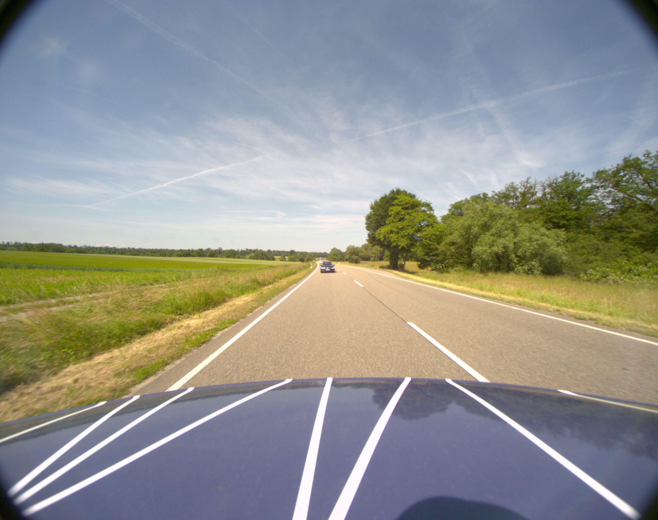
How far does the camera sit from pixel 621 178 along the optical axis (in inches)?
1457

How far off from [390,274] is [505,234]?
1951 centimetres

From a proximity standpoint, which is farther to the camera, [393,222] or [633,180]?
[633,180]

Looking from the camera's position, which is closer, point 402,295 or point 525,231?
point 402,295

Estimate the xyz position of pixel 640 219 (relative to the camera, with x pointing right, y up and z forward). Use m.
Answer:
(43.95, 6.08, 32.78)

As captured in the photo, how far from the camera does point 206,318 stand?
7.20 meters

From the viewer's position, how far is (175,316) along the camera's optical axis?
21.9ft

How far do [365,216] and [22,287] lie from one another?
3740cm

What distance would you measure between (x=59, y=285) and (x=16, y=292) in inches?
121

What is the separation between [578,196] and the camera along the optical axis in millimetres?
48358

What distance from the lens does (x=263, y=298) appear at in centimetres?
1054

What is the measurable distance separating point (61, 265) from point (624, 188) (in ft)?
244

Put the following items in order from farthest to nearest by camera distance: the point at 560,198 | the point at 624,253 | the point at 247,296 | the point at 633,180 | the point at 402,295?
the point at 560,198 > the point at 633,180 > the point at 624,253 > the point at 247,296 > the point at 402,295

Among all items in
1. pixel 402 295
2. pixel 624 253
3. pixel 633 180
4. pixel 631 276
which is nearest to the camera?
pixel 402 295

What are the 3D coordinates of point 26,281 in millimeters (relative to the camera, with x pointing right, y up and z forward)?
(-19014, -1198, 14455)

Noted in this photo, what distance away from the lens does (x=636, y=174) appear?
118 feet

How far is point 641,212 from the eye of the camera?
35.1 meters

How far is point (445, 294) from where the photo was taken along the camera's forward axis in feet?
35.1

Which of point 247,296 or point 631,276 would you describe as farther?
point 631,276

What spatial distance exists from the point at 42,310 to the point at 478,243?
43245 mm

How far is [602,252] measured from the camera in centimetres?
3154

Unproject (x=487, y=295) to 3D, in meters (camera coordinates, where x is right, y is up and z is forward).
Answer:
(6.99, -1.44, 10.28)

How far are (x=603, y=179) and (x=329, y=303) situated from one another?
2210 inches
